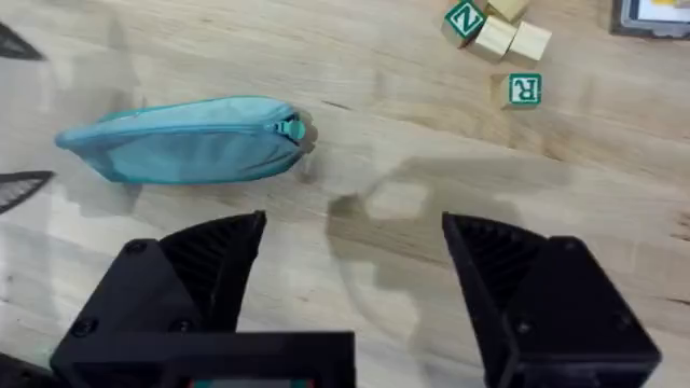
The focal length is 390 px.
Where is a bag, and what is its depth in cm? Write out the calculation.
Location: (189, 141)
Edges: (76, 155), (305, 132)
Apparent size = √((305 − 76)² + (155 − 132)²) = 230 px
Actual size ≈ 21.8 cm
Depth = focal length × actual size ÷ apparent size = 390 × 21.8 ÷ 230 = 37.0 cm
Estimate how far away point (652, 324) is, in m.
0.386
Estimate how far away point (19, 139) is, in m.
0.463
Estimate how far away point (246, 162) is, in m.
0.385
